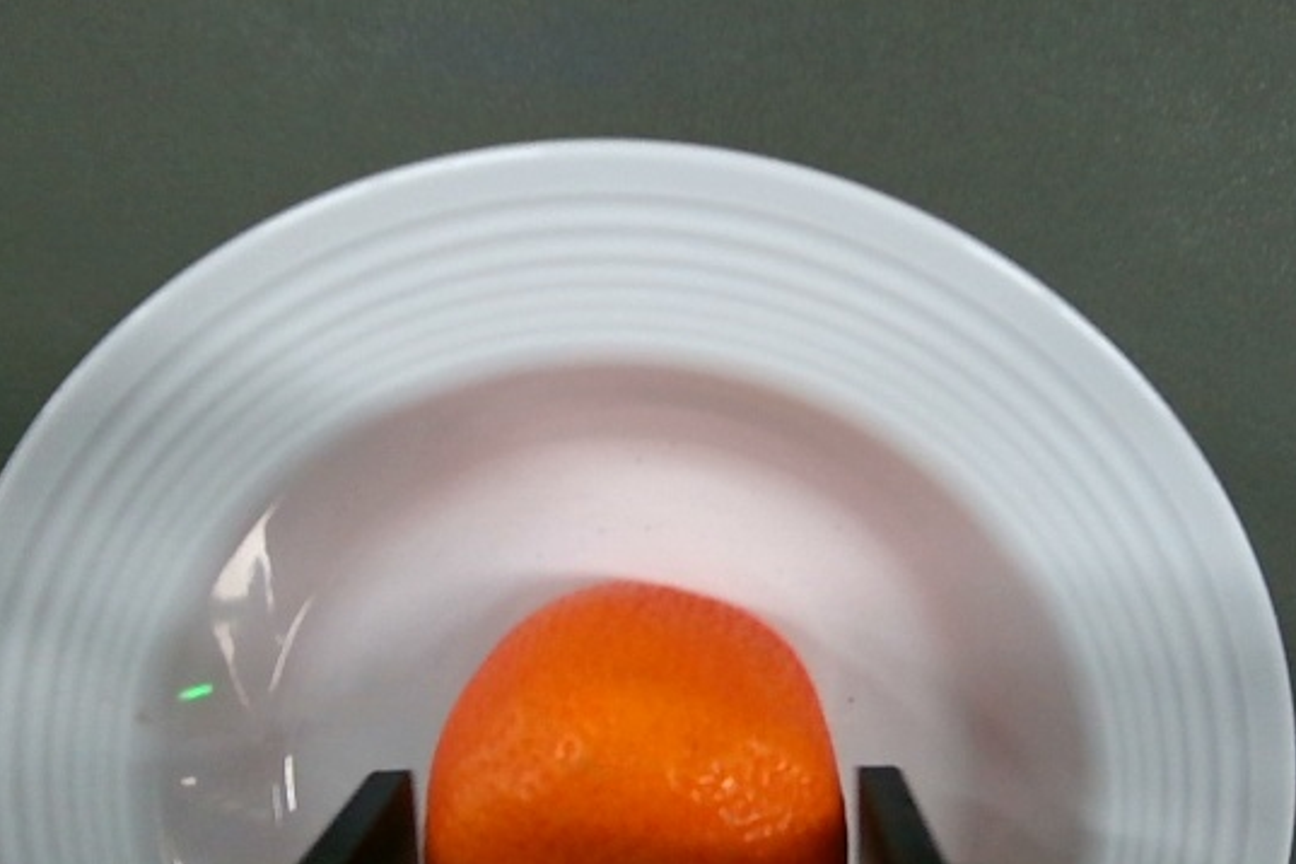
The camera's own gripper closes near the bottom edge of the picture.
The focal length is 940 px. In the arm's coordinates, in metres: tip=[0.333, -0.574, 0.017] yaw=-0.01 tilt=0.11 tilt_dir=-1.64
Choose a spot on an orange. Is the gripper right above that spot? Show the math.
Orange: at (638, 812)
Where the gripper would land: (638, 844)
Offset right in the picture ≈ 0.003 m
Offset up in the picture ≈ 0.029 m
Picture right, in the arm's axes = (cos(yaw), sin(yaw)) = (cos(-0.01), sin(-0.01)) = (1.000, -0.010)
Picture up, in the arm's axes = (-sin(yaw), cos(yaw)) = (0.010, 1.000)
Move = offset right * picture right + offset up * picture up = 0.003 * (1.000, -0.010) + 0.029 * (0.010, 1.000) = (0.003, 0.029) m
Goal = tip + move = (0.333, -0.574) + (0.003, 0.029) = (0.336, -0.545) m
Length of the move = sqrt(0.003^2 + 0.029^2) = 0.029 m
Lined up (within 0.02 m)? 0.029 >= 0.02, so no
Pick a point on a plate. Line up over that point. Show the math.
Plate: at (488, 382)
Where the gripper would land: (638, 844)
Offset right in the picture ≈ -0.021 m
Offset up in the picture ≈ 0.082 m
Picture right, in the arm's axes = (cos(yaw), sin(yaw)) = (cos(-0.01), sin(-0.01)) = (1.000, -0.010)
Picture up, in the arm's axes = (-sin(yaw), cos(yaw)) = (0.010, 1.000)
Move = offset right * picture right + offset up * picture up = -0.021 * (1.000, -0.010) + 0.082 * (0.010, 1.000) = (-0.020, 0.082) m
Goal = tip + move = (0.333, -0.574) + (-0.020, 0.082) = (0.313, -0.492) m
Length of the move = sqrt((-0.020)^2 + 0.082^2) = 0.084 m
Lined up before moving (within 0.02 m)? 0.084 >= 0.02, so no
